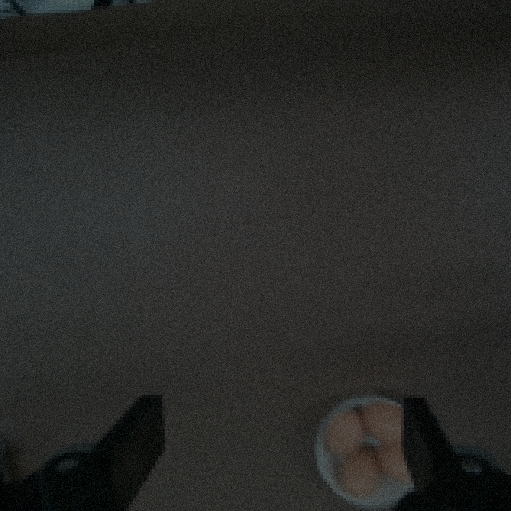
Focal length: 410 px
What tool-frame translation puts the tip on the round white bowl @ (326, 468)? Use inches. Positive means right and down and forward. [+1.0, +7.9, +10.2]
